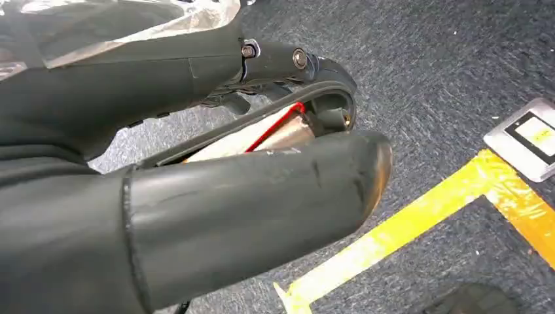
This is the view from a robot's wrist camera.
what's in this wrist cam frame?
Black gripper fingers holding a pale, red-edged object above a speckled grey carpet, with yellow tape and part of a silver device on the right.
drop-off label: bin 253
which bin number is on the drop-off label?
The drop-off label says bin 253.
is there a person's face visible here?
No, there's no face in view.
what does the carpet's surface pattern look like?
It's speckled in dark and lighter grey.
What distance is the floor @ (458, 65) from the camera at?
approx. 58.8 centimeters
